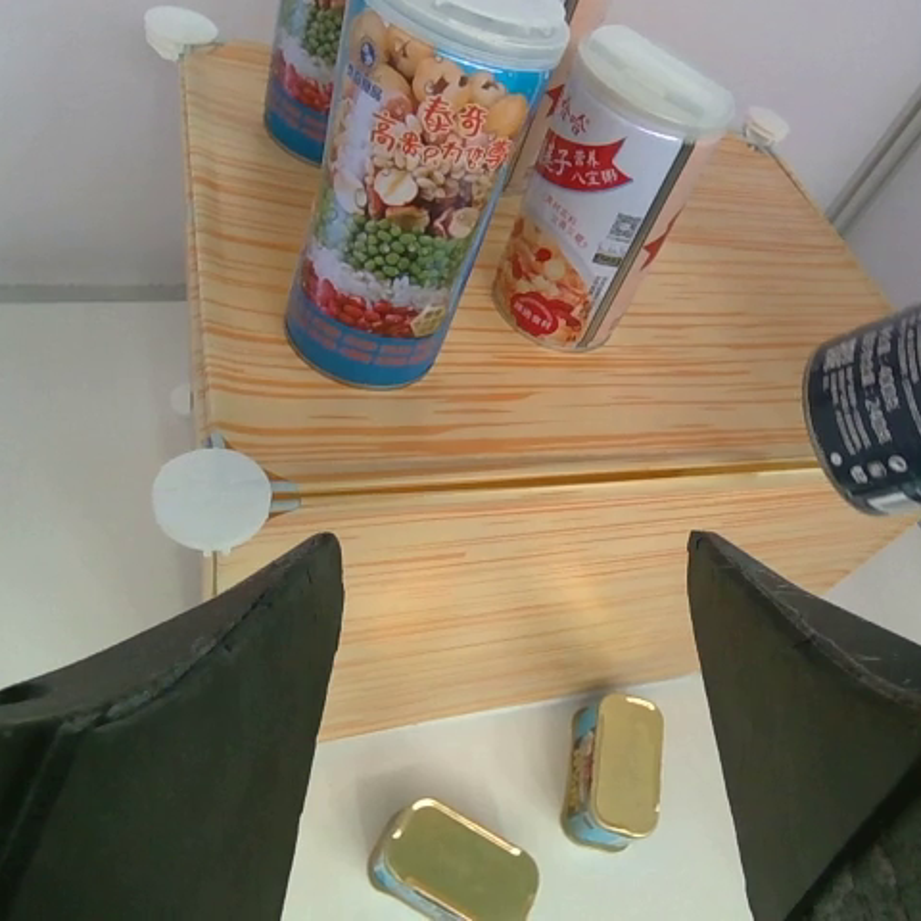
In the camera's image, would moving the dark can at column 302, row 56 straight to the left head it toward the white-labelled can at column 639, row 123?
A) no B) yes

A

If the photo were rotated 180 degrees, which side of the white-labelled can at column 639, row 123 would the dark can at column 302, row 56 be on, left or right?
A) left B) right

B

